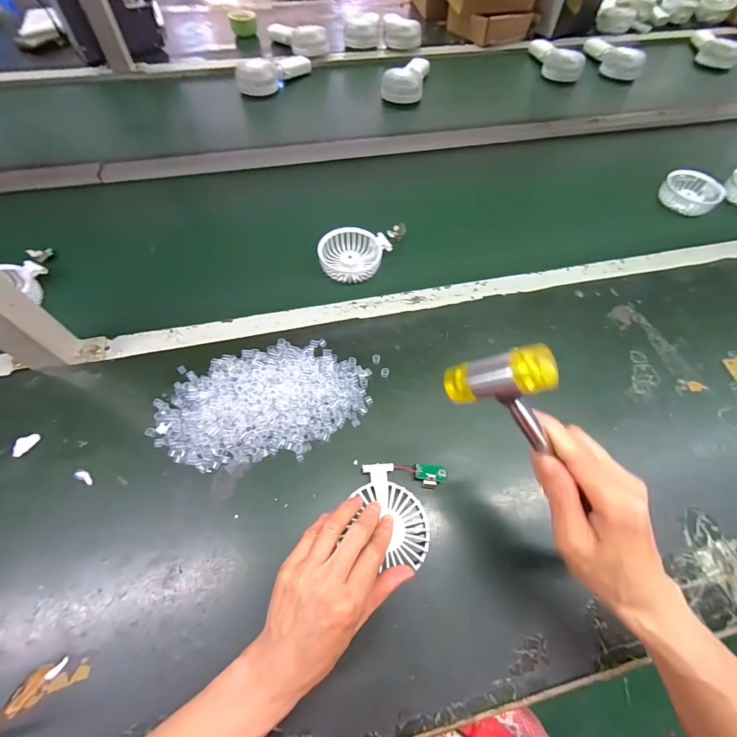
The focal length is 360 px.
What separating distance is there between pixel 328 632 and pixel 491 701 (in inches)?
6.38

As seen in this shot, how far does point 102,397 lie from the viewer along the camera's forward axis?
40.1 centimetres

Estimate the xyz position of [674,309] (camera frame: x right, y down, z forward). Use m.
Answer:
(0.420, -0.082, 0.500)

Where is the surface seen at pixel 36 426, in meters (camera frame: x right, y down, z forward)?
(-0.351, 0.061, 0.383)

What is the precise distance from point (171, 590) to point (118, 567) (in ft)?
0.185

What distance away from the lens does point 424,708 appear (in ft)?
0.968

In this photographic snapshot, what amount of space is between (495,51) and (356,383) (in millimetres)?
968

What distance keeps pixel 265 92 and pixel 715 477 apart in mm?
1030

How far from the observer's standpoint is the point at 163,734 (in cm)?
24.8

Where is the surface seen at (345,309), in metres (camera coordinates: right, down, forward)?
(-0.031, -0.079, 0.485)

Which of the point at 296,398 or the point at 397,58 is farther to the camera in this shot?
the point at 397,58

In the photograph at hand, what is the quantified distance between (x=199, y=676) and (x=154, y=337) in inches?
13.95

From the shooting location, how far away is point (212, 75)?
2.824 feet

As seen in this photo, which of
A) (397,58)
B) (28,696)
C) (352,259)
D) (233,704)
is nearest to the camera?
(233,704)

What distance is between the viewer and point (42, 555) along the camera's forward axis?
33.0 centimetres

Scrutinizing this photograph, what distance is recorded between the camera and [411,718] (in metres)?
0.291

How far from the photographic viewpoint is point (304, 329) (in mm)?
460

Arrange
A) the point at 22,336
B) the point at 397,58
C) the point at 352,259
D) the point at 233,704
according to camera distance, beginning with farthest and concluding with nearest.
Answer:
the point at 397,58
the point at 352,259
the point at 22,336
the point at 233,704

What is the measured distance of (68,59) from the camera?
88.5 cm

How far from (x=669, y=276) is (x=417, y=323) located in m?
0.381

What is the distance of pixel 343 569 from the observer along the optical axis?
0.270m

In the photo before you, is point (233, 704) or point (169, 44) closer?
point (233, 704)

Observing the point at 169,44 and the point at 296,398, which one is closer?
the point at 296,398
